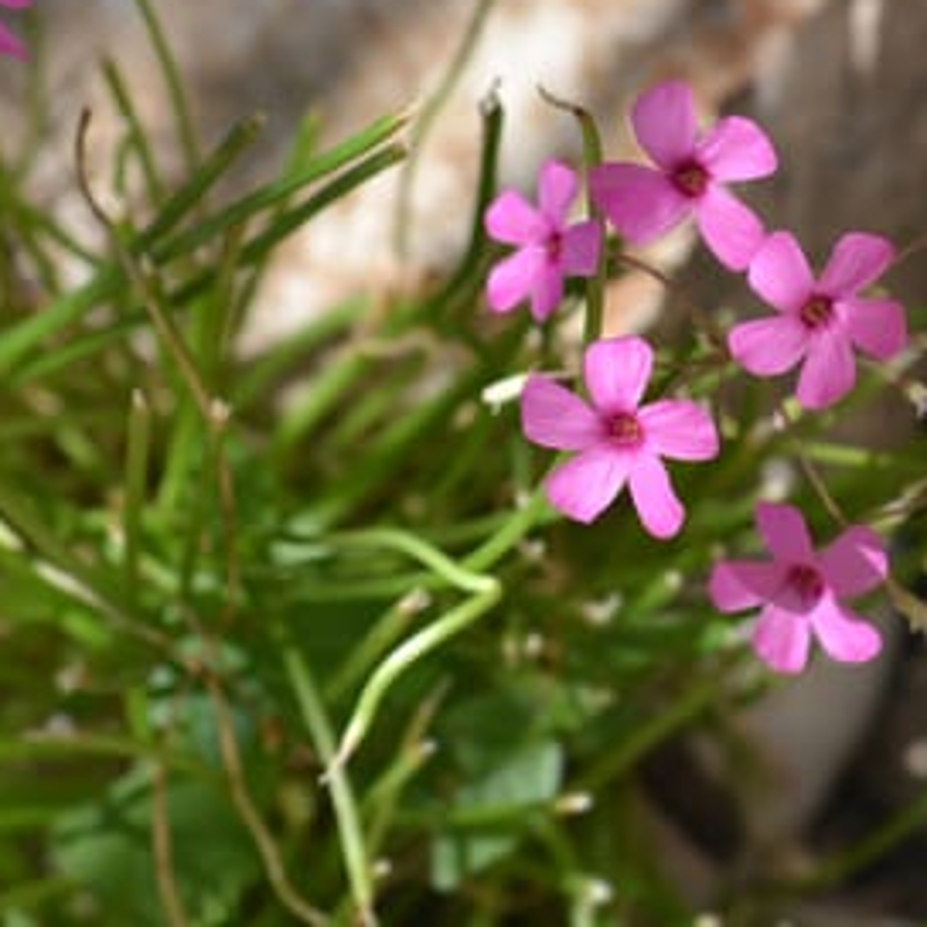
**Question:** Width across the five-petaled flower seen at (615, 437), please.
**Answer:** 1.6 cm

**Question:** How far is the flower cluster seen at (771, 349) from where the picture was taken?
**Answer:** 26.3 cm

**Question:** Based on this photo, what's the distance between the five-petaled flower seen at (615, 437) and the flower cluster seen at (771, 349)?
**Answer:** 1.5 cm

